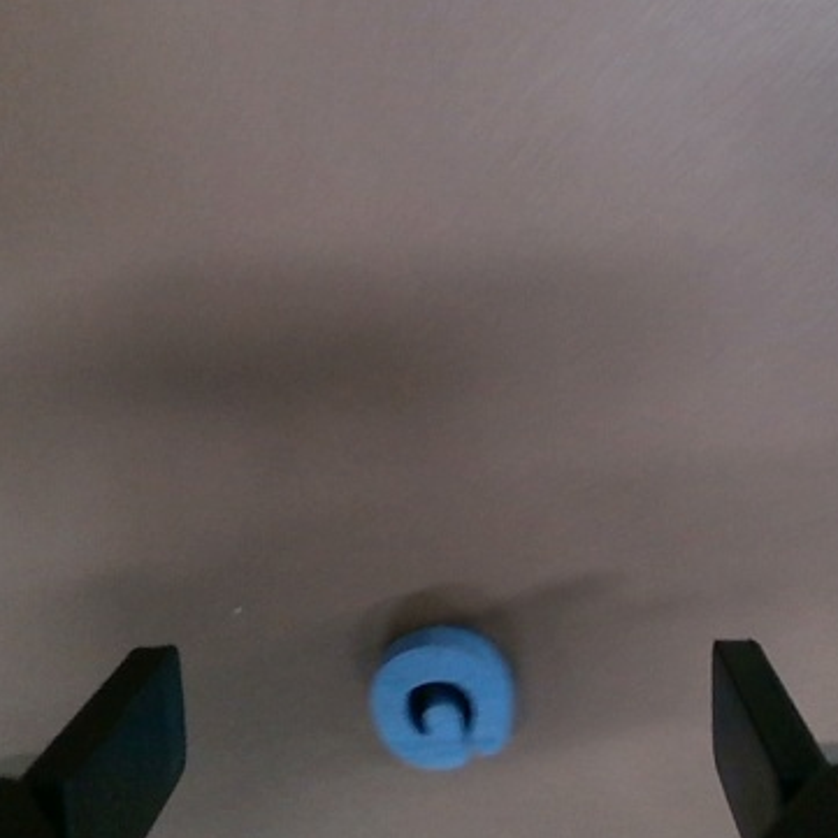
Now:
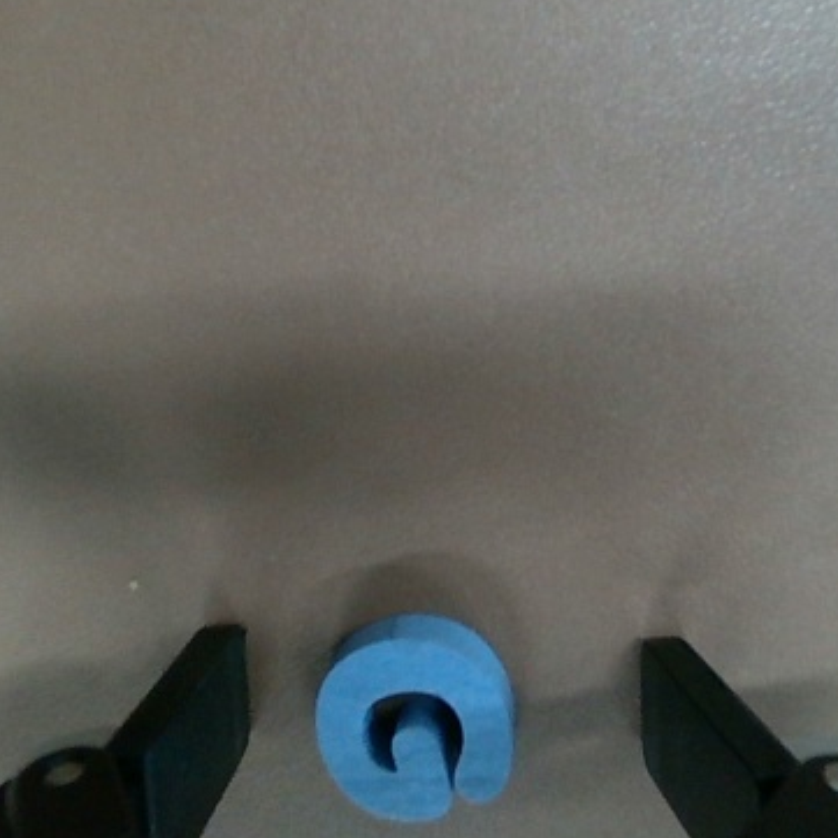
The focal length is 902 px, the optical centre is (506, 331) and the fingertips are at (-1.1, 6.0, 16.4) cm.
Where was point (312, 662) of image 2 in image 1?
[365, 659]
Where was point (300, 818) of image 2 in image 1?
[361, 767]
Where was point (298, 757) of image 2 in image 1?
[357, 725]
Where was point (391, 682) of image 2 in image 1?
[424, 675]
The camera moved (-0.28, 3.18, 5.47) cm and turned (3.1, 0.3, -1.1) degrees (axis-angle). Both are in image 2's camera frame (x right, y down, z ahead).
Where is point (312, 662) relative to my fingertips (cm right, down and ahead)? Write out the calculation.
In image 1: (365, 659)
Lens distortion: small
Corrected for the turn = (365, 659) rotated by (-3.1, -0.3, 1.1) degrees = (350, 713)
Parallax in y = 713 − 662 = 51 px
Pixels from centre = 713 − 331 = 382 px
Depth = (focal length × move down − pixels from centre × move ahead) / parallax = (902 × 3.18 − 382 × 5.47) / 51 = (2868.36 − 2089.54) / 51 = 778.82 / 51 = 15.3 cm
Right of the camera = (x − centre x) × depth / focal length = (312 − 506) × 15.3 / 902 = -3.3 cm
Down from the camera = (y − centre y) × depth / focal length = (662 − 331) × 15.3 / 902 = 5.6 cm
Offset = (right, down, depth) − fingertips = (-3.3, 5.6, 15.3) − (-1.1, 6.0, 16.4) = (-2.2, -0.4, -1.1) cm
Between the fingers? maybe
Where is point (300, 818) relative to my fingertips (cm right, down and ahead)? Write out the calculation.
In image 1: (361, 767)
Lens distortion: small
Corrected for the turn = (361, 767) rotated by (-3.1, -0.3, 1.1) degrees = (343, 826)
Parallax in x = 343 − 300 = 43 px
Pixels from centre = 343 − 506 = -163 px
Depth = (focal length × move right − pixels from centre × move ahead) / parallax = (902 × (-0.28) − (-163) × 5.47) / 43 = (-252.56 − (-891.61)) / 43 = 639.05 / 43 = 14.9 cm
Right of the camera = (x − centre x) × depth / focal length = (300 − 506) × 14.9 / 902 = -3.4 cm
Down from the camera = (y − centre y) × depth / focal length = (818 − 331) × 14.9 / 902 = 8.0 cm
Offset = (right, down, depth) − fingertips = (-3.4, 8.0, 14.9) − (-1.1, 6.0, 16.4) = (-2.3, 2.0, -1.5) cm
Between the fingers? no
